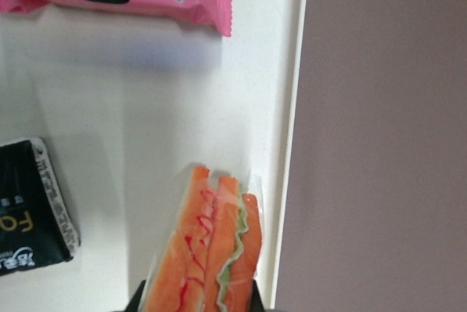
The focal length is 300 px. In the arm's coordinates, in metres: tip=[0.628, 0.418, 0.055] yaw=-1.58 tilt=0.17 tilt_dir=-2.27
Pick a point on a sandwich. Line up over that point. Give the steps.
Sandwich: at (205, 267)
Going straight down, the gripper lands at: (201, 292)
Gap right in the picture ≈ 0.002 m
Gap up in the picture ≈ 0.022 m
Picture right, in the arm's axes = (cos(yaw), sin(yaw)) = (cos(-1.58), sin(-1.58)) = (-0.009, -1.000)
Picture up, in the arm's axes = (-sin(yaw), cos(yaw)) = (1.000, -0.009)
Move = gap right · picture right + gap up · picture up = 0.002 · (-0.009, -1.000) + 0.022 · (1.000, -0.009) = (0.022, -0.002) m
Goal = tip + move = (0.628, 0.418) + (0.022, -0.002) = (0.650, 0.416) m
Length of the move = √(0.022² + (-0.002)²) = 0.022 m
Lined up to begin with (within 0.02 m)? 0.022 ≥ 0.02, so no
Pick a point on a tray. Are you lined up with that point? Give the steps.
Tray: at (123, 117)
Going straight down, the gripper lands at: (201, 292)
Gap right in the picture ≈ -0.040 m
Gap up in the picture ≈ 0.088 m
Picture right, in the arm's axes = (cos(yaw), sin(yaw)) = (cos(-1.58), sin(-1.58)) = (-0.009, -1.000)
Picture up, in the arm's axes = (-sin(yaw), cos(yaw)) = (1.000, -0.009)
Move = gap right · picture right + gap up · picture up = -0.040 · (-0.009, -1.000) + 0.088 · (1.000, -0.009) = (0.088, 0.039) m
Goal = tip + move = (0.628, 0.418) + (0.088, 0.039) = (0.716, 0.457) m
Length of the move = √(0.088² + 0.039²) = 0.096 m
Lined up (within 0.02 m)? 0.096 ≥ 0.02, so no
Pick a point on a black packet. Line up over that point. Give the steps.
Black packet: at (13, 208)
Going straight down, the gripper lands at: (201, 292)
Gap right in the picture ≈ -0.097 m
Gap up in the picture ≈ 0.042 m
Picture right, in the arm's axes = (cos(yaw), sin(yaw)) = (cos(-1.58), sin(-1.58)) = (-0.009, -1.000)
Picture up, in the arm's axes = (-sin(yaw), cos(yaw)) = (1.000, -0.009)
Move = gap right · picture right + gap up · picture up = -0.097 · (-0.009, -1.000) + 0.042 · (1.000, -0.009) = (0.043, 0.097) m
Goal = tip + move = (0.628, 0.418) + (0.043, 0.097) = (0.671, 0.515) m
Length of the move = √(0.043² + 0.097²) = 0.106 m
Lined up to begin with (within 0.02 m)? 0.106 ≥ 0.02, so no
